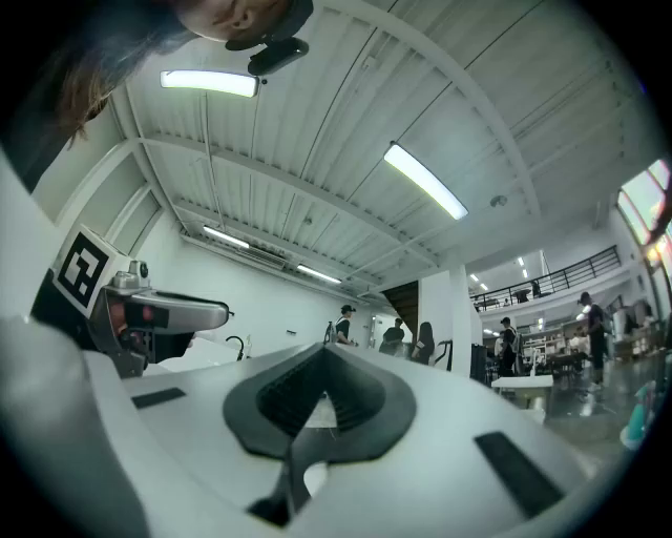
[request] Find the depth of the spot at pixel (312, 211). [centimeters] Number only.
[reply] 246.3
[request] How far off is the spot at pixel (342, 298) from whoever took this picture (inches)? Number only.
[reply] 202.7
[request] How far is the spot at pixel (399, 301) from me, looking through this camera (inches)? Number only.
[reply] 155.9
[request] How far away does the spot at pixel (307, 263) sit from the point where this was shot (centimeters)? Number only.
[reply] 412.6
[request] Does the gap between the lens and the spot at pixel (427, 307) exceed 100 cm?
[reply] yes
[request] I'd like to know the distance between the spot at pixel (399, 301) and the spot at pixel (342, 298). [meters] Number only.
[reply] 1.855
